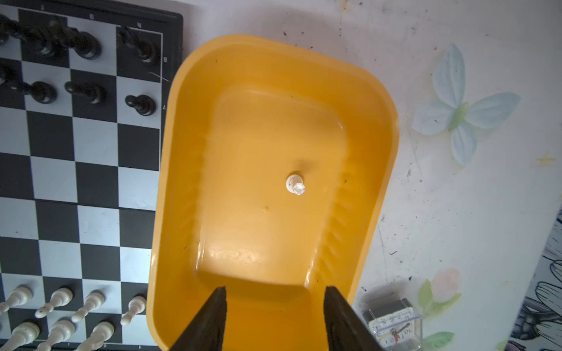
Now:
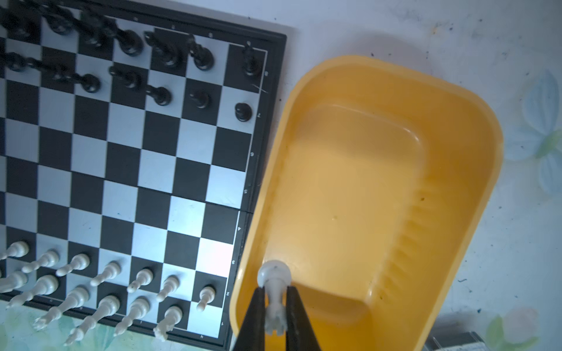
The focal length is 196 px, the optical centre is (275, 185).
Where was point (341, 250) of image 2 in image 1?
[276, 239]
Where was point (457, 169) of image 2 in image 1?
[368, 148]
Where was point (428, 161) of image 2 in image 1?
[349, 142]
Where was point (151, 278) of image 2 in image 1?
[70, 297]
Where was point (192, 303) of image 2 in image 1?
[122, 315]
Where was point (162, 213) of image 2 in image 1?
[70, 225]
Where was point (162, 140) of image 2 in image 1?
[54, 144]
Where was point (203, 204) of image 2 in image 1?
[116, 211]
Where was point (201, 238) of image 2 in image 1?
[121, 247]
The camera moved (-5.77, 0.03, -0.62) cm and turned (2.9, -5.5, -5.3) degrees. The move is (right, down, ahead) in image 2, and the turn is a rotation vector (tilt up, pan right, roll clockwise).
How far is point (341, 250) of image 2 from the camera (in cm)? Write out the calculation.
Match in image 1: (276, 239)
Lens distortion: small
Corrected for the turn = (276, 239) rotated by (-2.9, 5.5, 5.3) degrees = (289, 251)
Disparity in x = 289 - 341 = -52 px
Pixels from centre = 289 - 275 = 14 px
Depth = (focal length × move right - pixels from centre × move ahead) / disparity = (196 × (-5.77) - 14 × (-0.62)) / (-52) = (-1130.92 - (-8.68)) / (-52) = -1122.24 / (-52) = 21.6 cm
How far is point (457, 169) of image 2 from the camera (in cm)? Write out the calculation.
Match in image 1: (368, 148)
Lens distortion: small
Corrected for the turn = (368, 148) rotated by (-2.9, 5.5, 5.3) degrees = (394, 167)
Disparity in x = 394 - 457 = -63 px
Pixels from centre = 394 - 275 = 119 px
Depth = (focal length × move right - pixels from centre × move ahead) / disparity = (196 × (-5.77) - 119 × (-0.62)) / (-63) = (-1130.92 - (-73.78)) / (-63) = -1057.14 / (-63) = 16.8 cm
